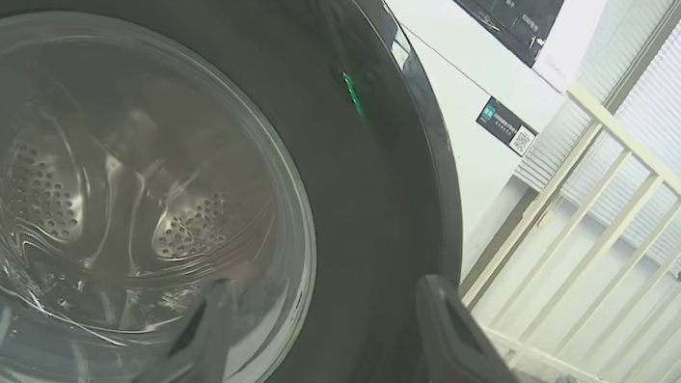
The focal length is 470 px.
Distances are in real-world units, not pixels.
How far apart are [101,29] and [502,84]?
31.8 cm

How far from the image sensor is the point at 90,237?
381 mm

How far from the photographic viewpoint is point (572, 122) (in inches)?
55.57

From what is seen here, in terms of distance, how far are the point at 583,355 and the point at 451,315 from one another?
212.0 centimetres

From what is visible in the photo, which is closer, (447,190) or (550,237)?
(447,190)

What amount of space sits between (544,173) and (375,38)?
1378 mm

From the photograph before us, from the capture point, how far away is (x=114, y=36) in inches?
11.89

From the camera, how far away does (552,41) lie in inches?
16.82

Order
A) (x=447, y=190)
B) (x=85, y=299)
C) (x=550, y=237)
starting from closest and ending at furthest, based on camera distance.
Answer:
(x=447, y=190)
(x=85, y=299)
(x=550, y=237)

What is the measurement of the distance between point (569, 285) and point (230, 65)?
1684 millimetres

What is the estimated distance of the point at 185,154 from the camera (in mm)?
366

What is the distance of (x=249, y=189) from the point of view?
372 mm

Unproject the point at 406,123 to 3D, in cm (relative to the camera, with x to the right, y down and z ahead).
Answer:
(3.9, -3.9, 27.4)

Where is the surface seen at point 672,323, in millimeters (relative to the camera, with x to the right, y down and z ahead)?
(1376, 547, 1908)

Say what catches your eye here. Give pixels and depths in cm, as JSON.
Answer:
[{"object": "perforated drum", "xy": [93, 207], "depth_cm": 37.4}]

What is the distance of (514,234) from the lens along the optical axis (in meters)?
1.554

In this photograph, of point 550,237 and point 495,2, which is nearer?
point 495,2

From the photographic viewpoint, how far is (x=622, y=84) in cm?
155.1
